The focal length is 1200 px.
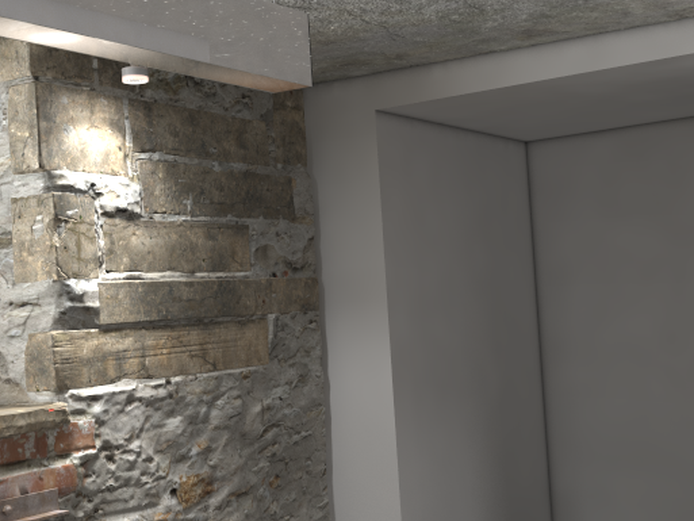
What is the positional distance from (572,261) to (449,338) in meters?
0.96

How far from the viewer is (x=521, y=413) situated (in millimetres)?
5326

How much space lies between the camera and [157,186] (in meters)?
3.83

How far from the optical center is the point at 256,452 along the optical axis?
13.6 feet

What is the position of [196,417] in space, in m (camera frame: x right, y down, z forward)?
(-0.48, 0.50, 3.89)

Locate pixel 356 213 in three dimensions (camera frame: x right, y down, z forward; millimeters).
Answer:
(37, -177, 4484)

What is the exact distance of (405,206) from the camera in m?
4.58

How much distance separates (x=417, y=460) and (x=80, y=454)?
4.89 ft

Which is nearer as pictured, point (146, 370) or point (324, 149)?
point (146, 370)

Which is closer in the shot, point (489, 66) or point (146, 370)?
point (146, 370)

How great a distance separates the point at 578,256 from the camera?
5.45 m

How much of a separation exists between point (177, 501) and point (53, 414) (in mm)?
600

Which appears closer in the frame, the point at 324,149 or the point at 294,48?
the point at 294,48

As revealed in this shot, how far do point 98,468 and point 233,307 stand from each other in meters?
0.80

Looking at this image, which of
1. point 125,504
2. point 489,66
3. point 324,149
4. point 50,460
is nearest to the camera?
point 50,460

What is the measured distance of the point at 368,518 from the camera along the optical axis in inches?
175

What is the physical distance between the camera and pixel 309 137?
4.60m

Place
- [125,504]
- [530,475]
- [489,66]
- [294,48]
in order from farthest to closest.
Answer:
[530,475], [489,66], [125,504], [294,48]

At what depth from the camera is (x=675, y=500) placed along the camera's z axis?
5.20 meters

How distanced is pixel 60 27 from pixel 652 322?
4.25m

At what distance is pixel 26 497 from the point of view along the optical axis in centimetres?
325

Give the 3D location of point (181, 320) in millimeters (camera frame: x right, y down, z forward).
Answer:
(-525, 190, 3870)

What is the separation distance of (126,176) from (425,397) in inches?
60.4
